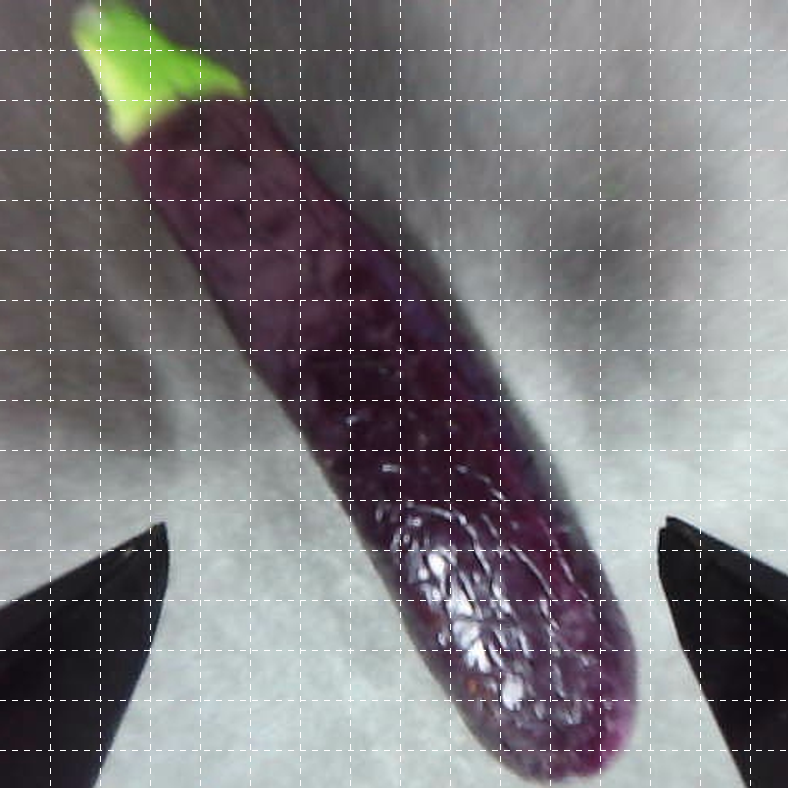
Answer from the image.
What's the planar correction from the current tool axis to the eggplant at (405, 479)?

left by 0.002 metres; up by 0.015 metres

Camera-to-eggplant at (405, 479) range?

approx. 0.125 metres

